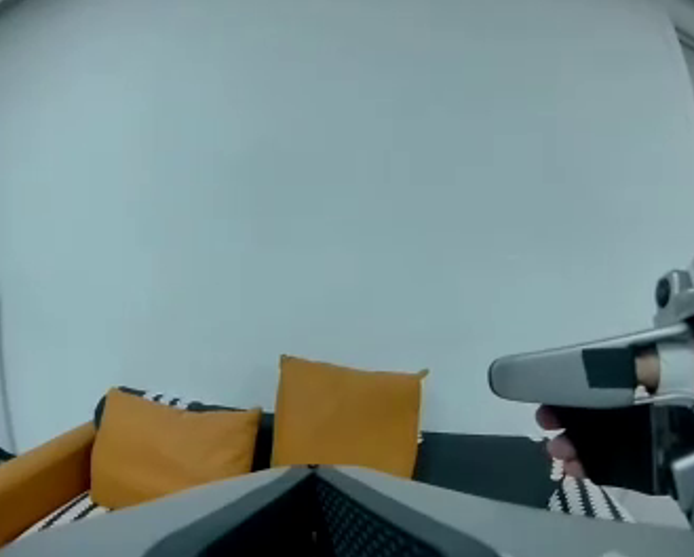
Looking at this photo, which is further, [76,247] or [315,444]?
[76,247]

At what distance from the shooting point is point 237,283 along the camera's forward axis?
3.112 ft

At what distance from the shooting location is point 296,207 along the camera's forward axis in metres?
0.944

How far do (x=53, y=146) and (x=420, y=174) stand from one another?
1485 millimetres

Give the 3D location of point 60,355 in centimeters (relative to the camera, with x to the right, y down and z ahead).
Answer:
(-115.8, 28.3, 97.8)

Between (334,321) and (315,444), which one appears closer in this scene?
(315,444)

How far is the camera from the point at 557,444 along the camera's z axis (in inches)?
5.83

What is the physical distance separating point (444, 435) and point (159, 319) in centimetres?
100.0

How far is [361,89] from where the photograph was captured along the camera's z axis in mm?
942

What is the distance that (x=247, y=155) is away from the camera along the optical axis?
3.151 feet

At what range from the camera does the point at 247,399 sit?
0.931 meters

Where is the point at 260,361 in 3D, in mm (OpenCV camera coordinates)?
(-267, 256, 935)

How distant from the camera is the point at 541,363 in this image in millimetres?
137

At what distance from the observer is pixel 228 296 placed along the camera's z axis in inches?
37.35

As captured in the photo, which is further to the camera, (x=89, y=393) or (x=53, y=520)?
(x=89, y=393)

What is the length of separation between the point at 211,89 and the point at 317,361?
97.6 cm

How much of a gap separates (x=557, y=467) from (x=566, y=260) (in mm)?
641

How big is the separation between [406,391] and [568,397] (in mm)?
682

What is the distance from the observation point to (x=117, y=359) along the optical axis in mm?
960

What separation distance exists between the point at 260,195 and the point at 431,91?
61.8 cm

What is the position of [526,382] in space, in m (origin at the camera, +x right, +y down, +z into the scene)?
(0.090, 0.050, 0.143)
